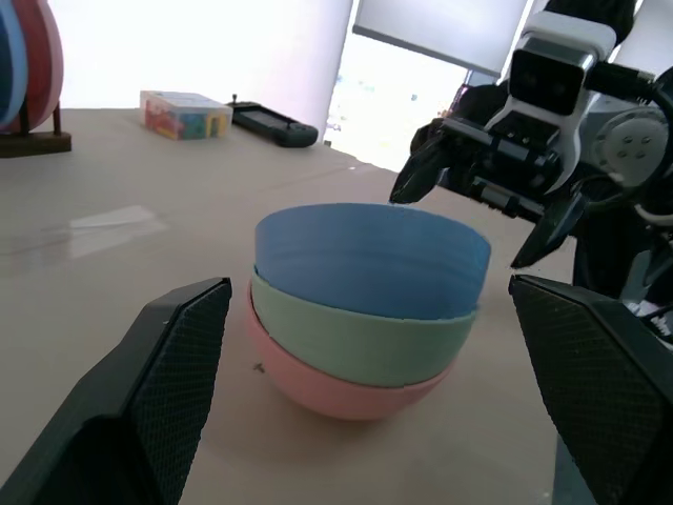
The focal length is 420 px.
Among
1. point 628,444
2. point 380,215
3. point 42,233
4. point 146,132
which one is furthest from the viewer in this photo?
point 146,132

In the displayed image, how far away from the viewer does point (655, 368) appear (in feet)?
0.200

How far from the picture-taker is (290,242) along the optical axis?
0.674ft

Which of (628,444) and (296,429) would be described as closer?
(628,444)

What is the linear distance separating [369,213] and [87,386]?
165mm

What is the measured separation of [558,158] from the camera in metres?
0.258

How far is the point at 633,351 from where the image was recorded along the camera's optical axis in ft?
0.210

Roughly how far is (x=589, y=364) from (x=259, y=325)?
0.555 ft

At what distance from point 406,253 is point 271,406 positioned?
11.8 cm

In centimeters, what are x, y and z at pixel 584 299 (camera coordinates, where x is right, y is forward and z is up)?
(4.5, 7.5, -0.8)

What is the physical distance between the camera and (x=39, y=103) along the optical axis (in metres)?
0.459

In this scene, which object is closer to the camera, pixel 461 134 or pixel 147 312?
pixel 147 312

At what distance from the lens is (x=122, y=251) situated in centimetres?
34.6

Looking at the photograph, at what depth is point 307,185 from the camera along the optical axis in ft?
1.979

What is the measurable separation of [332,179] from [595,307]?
0.607 m

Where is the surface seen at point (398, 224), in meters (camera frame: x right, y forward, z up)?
(0.031, 0.211, 0.016)

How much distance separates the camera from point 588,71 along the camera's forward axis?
0.218 metres

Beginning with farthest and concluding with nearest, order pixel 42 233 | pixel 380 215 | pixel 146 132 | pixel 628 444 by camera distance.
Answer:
1. pixel 146 132
2. pixel 42 233
3. pixel 380 215
4. pixel 628 444

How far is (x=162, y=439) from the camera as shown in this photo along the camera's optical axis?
2.52 inches

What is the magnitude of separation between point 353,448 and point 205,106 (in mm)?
618

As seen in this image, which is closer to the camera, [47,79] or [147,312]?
[147,312]

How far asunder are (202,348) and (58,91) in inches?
20.72

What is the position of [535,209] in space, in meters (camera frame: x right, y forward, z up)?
(0.126, 0.261, 0.029)
